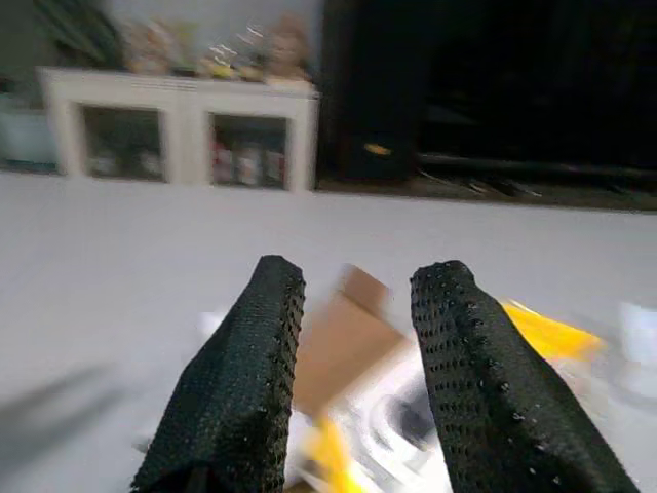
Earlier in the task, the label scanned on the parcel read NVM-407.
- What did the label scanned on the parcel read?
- The label on the parcel read NVM-407.
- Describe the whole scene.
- Two dark, textured gripper fingers point toward a blurry pile of items on a pale floor, including something brown like cardboard and some bright yellow pieces. Behind them is a low white cabinet with assorted objects on top, and a large dark area fills the upper right.
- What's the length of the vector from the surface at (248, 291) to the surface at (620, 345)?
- 42.9 centimetres
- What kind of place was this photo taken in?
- Indoors, in a room
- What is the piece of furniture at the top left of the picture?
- A low white cabinet
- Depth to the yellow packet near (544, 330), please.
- 28.9 centimetres
